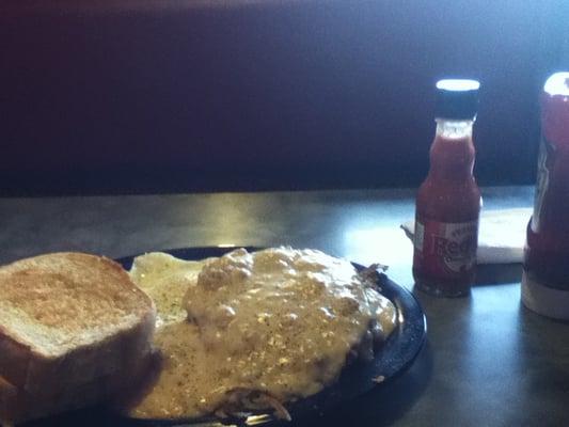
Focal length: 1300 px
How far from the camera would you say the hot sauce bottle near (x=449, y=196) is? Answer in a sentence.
The camera depth at the hot sauce bottle near (x=449, y=196) is 861 mm.
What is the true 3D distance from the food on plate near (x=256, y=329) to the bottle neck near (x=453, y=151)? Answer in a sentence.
The distance separating the food on plate near (x=256, y=329) and the bottle neck near (x=453, y=151) is roughly 195 mm.
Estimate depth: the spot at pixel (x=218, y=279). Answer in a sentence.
The distance from the camera to the spot at pixel (x=218, y=279) is 807 mm.
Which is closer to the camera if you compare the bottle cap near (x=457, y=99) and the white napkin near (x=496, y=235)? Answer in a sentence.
Of the bottle cap near (x=457, y=99) and the white napkin near (x=496, y=235), the shallower in depth is the bottle cap.
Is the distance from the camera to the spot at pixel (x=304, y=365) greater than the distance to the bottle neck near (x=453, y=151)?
Nope
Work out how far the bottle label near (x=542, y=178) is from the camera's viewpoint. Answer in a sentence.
The camera depth at the bottle label near (x=542, y=178) is 853 mm.
